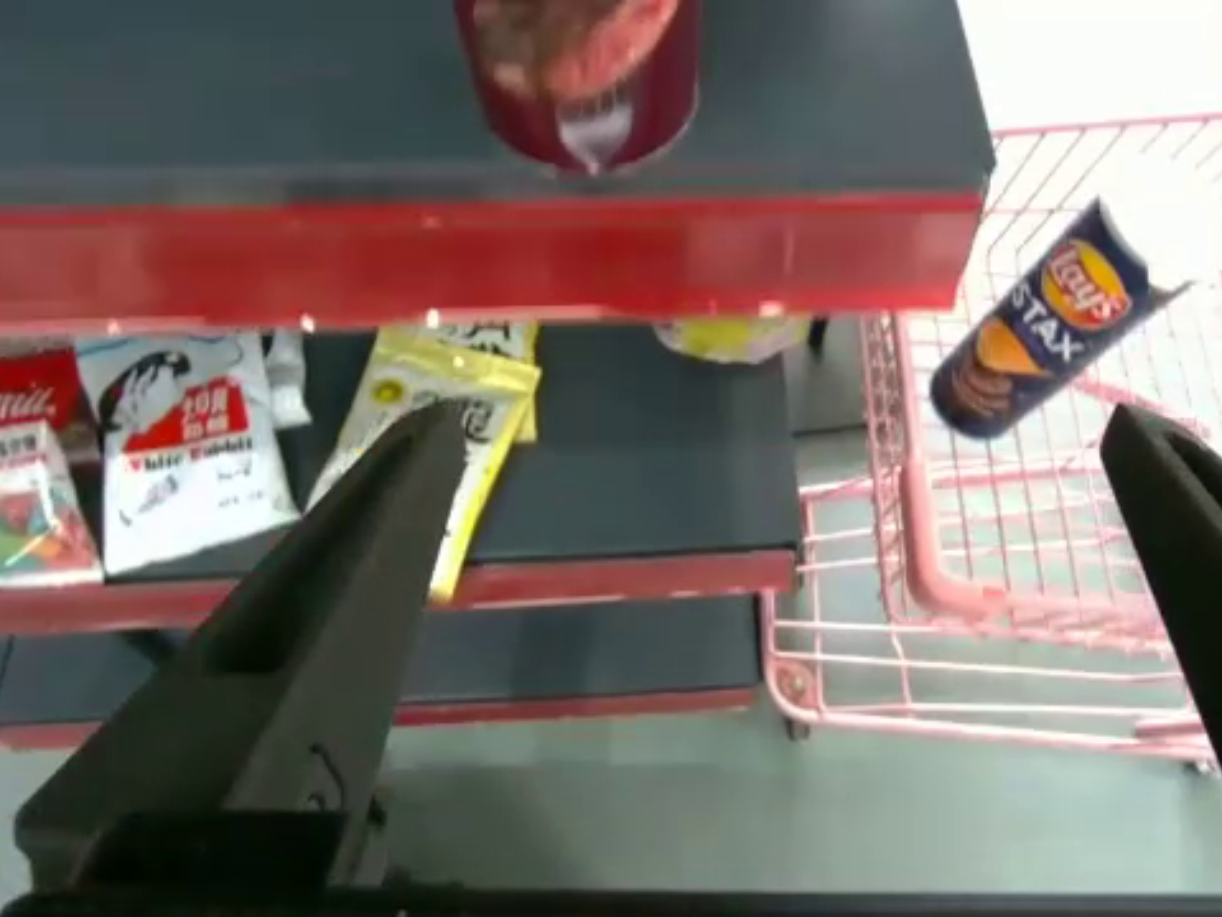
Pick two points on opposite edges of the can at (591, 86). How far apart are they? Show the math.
True size ≈ 5.7 cm
Opposite edges: (477, 86), (696, 86)
Apparent size = 696 - 477 = 219 px
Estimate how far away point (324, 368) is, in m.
0.672
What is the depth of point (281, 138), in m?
0.238
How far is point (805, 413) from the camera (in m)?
1.264
